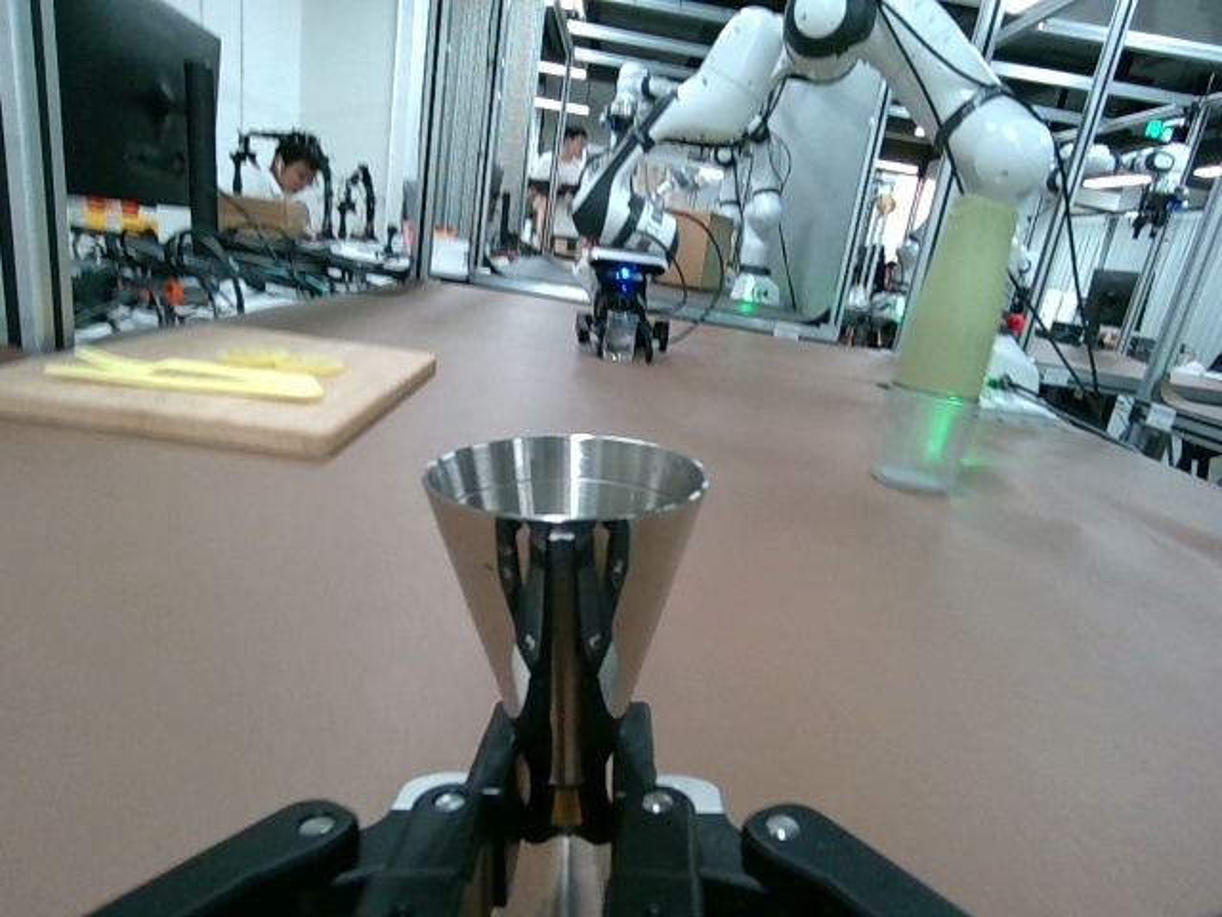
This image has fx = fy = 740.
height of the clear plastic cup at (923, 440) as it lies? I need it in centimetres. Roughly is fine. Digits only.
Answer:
7
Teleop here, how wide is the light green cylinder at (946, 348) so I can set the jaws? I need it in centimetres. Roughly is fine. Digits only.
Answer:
6
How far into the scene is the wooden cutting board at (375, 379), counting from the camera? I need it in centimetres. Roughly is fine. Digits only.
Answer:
63
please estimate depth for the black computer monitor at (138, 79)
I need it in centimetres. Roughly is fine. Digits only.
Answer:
110
